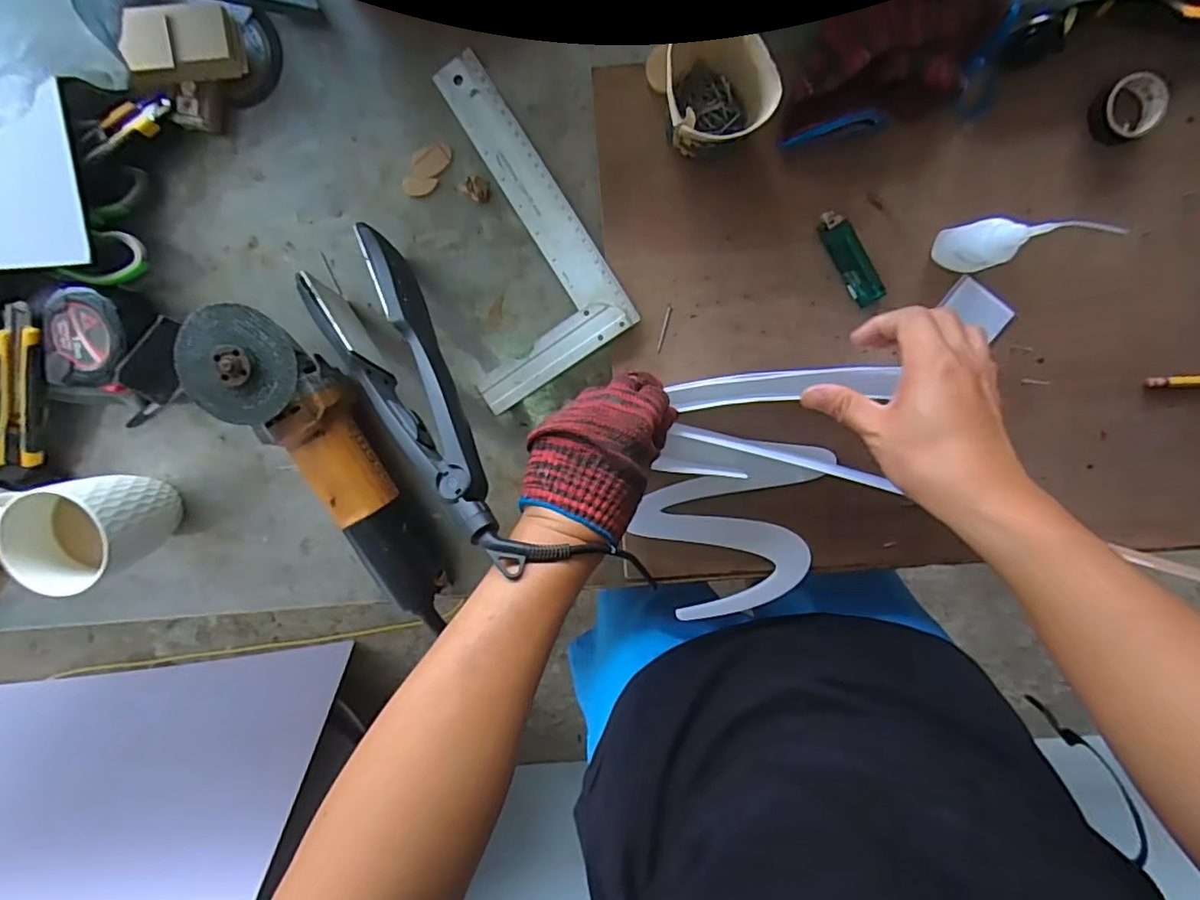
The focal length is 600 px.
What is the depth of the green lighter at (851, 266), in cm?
48.1
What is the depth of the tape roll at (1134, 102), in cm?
45.1
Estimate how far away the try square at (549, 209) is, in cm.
49.3
